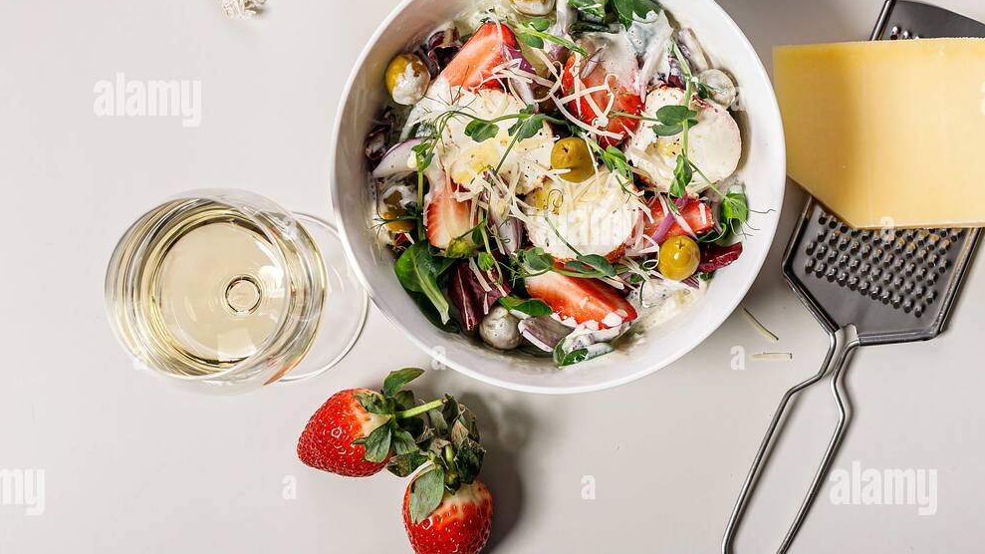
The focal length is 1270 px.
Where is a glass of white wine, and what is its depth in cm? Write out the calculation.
Position in the image: (234, 292)
Opposite edges: (105, 279), (369, 307)
Size in the image = √((369 − 105)² + (307 − 279)²) = 265 px
Physical size ≈ 9.9 cm
Distance = focal length × physical size / size in the image = 1270 × 9.9 / 265 = 47.4 cm
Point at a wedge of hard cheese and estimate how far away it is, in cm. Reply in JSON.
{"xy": [929, 131], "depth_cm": 49.6}
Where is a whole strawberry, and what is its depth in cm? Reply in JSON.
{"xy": [446, 492], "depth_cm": 49.5}
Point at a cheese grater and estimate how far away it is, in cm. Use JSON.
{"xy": [865, 280], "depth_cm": 51.3}
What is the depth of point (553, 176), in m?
0.449
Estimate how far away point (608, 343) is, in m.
0.470
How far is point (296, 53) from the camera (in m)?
0.527
